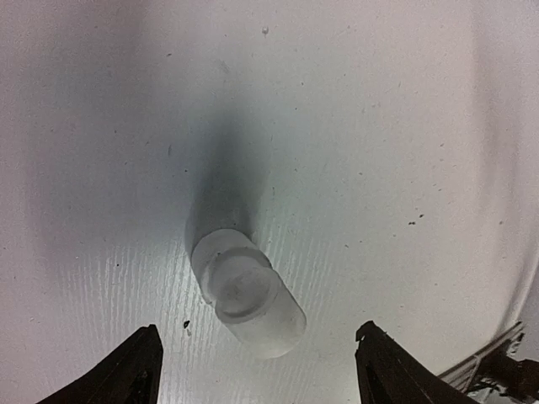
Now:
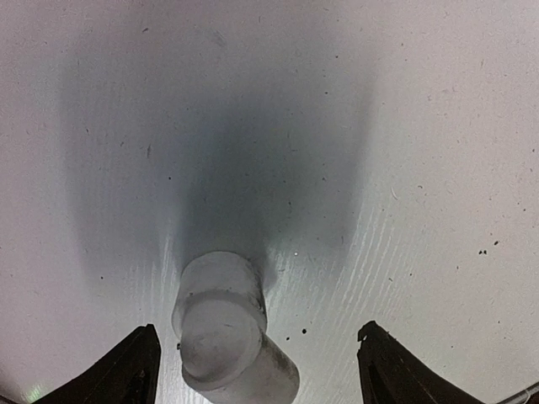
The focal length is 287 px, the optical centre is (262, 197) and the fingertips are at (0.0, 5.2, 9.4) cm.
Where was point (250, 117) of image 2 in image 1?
[247, 124]
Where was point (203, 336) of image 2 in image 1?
[242, 276]
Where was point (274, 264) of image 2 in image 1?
[263, 237]
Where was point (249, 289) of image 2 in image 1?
[258, 248]
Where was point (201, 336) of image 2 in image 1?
[241, 276]
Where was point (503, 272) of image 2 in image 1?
[430, 240]
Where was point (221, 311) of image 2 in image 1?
[246, 262]
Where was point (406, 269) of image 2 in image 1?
[357, 237]
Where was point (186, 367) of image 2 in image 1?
[229, 307]
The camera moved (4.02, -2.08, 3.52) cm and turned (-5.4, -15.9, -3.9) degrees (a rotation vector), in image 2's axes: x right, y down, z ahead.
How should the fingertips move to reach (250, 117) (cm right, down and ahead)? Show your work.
Match in image 1: (247, 124)
Lens distortion: small
Corrected for the turn = (247, 124) rotated by (5.4, 15.9, 3.9) degrees = (335, 94)
Shift in x = 335 - 250 = 85 px
Pixels from centre = 335 - 262 = 73 px
Depth = (focal length × move right - pixels from centre × move ahead) / shift = (287 × 4.02 - 73 × 3.52) / 85 = (1153.74 - 256.96) / 85 = 896.78 / 85 = 10.6 cm
Right of the camera = (x - centre x) × depth / focal length = (250 - 262) × 10.6 / 287 = -0.4 cm
Down from the camera = (y - centre y) × depth / focal length = (117 - 197) × 10.6 / 287 = -3.0 cm
Offset = (right, down, depth) - fingertips = (-0.4, -3.0, 10.6) - (0.0, 5.2, 9.4) = (-0.4, -8.2, 1.2) cm
Between the fingers? no
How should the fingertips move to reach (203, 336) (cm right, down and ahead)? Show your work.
Match in image 1: (242, 276)
Lens distortion: significant, but it mostly cancels in the depth
Corrected for the turn = (242, 276) rotated by (5.4, 15.9, 3.9) degrees = (318, 250)
Shift in x = 318 - 203 = 115 px
Pixels from centre = 318 - 262 = 56 px
Depth = (focal length × move right - pixels from centre × move ahead) / shift = (287 × 4.02 - 56 × 3.52) / 115 = (1153.74 - 197.12) / 115 = 956.62 / 115 = 8.3 cm
Right of the camera ≈ -1.9 cm
Down from the camera ≈ 4.4 cm
Offset = (right, down, depth) - fingertips = (-1.9, 4.4, 8.3) - (0.0, 5.2, 9.4) = (-1.9, -0.8, -1.1) cm
Between the fingers? maybe
